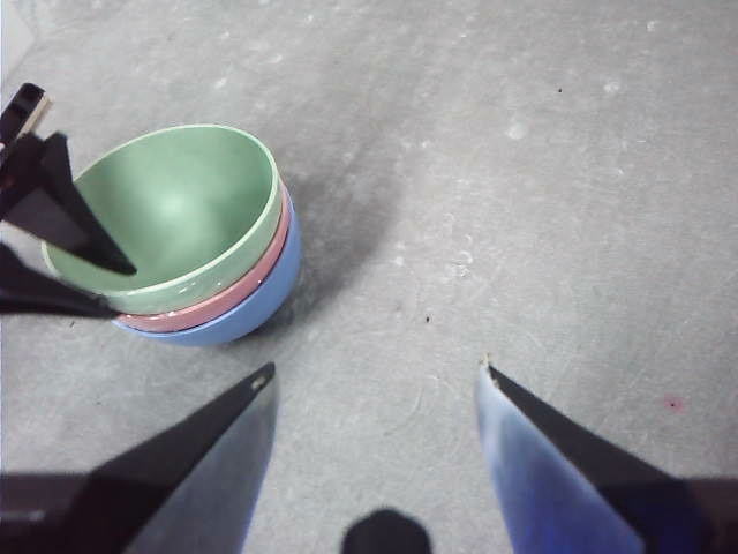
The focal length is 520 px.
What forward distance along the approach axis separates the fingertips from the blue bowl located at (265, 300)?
Approximately 19.3cm.

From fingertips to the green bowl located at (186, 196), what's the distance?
Approximately 31.9cm.

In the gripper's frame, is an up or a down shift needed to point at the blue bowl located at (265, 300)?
Down.

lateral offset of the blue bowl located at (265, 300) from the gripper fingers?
7.2cm to the left.

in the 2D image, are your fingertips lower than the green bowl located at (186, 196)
Yes.

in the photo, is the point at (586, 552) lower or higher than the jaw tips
Lower.

